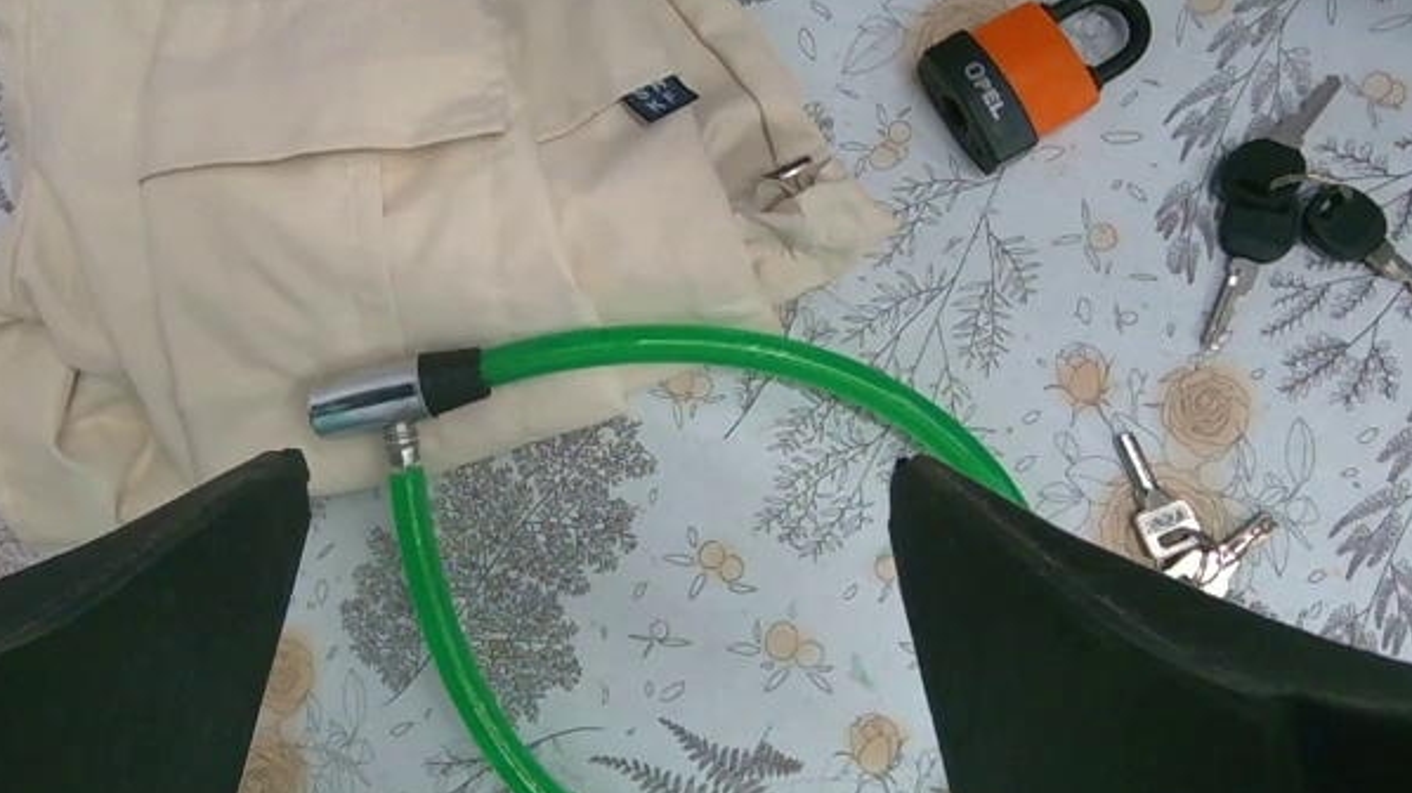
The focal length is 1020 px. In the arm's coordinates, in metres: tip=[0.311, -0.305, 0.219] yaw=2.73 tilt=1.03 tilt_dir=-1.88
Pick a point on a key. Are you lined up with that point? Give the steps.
Key: pixel (1342, 213)
Going straight down, the gripper lands at: (702, 485)
Offset right in the image ≈ 0.205 m
Offset up in the image ≈ 0.086 m
Image right, in the arm's axes = (cos(yaw), sin(yaw)) = (cos(2.73), sin(2.73)) = (-0.916, 0.400)
Image up, in the arm's axes = (-sin(yaw), cos(yaw)) = (-0.400, -0.916)
Move = offset right × image right + offset up × image up = 0.205 × (-0.916, 0.400) + 0.086 × (-0.400, -0.916) = (-0.222, 0.003) m
Goal = tip + move = (0.311, -0.305) + (-0.222, 0.003) = (0.089, -0.302) m
Distance to move = √((-0.222)² + 0.003²) = 0.222 m
Lined up (within 0.02 m)? 0.222 ≥ 0.02, so no
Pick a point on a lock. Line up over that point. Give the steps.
Lock: pixel (1009, 81)
Going straight down, the gripper lands at: (702, 485)
Offset right in the image ≈ 0.102 m
Offset up in the image ≈ 0.129 m
Image right, in the arm's axes = (cos(yaw), sin(yaw)) = (cos(2.73), sin(2.73)) = (-0.916, 0.400)
Image up, in the arm's axes = (-sin(yaw), cos(yaw)) = (-0.400, -0.916)
Move = offset right × image right + offset up × image up = 0.102 × (-0.916, 0.400) + 0.129 × (-0.400, -0.916) = (-0.145, -0.077) m
Goal = tip + move = (0.311, -0.305) + (-0.145, -0.077) = (0.166, -0.382) m
Distance to move = √((-0.145)² + (-0.077)²) = 0.164 m
Lined up before moving (within 0.02 m)? 0.164 ≥ 0.02, so no
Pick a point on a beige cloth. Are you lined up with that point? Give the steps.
Beige cloth: pixel (334, 12)
Going straight down, the gripper lands at: (702, 485)
Offset right in the image ≈ -0.114 m
Offset up in the image ≈ 0.152 m
Image right, in the arm's axes = (cos(yaw), sin(yaw)) = (cos(2.73), sin(2.73)) = (-0.916, 0.400)
Image up, in the arm's axes = (-sin(yaw), cos(yaw)) = (-0.400, -0.916)
Move = offset right × image right + offset up × image up = -0.114 × (-0.916, 0.400) + 0.152 × (-0.400, -0.916) = (0.044, -0.185) m
Goal = tip + move = (0.311, -0.305) + (0.044, -0.185) = (0.355, -0.490) m
Distance to move = √(0.044² + (-0.185)²) = 0.190 m
Lined up (within 0.02 m)? 0.190 ≥ 0.02, so no
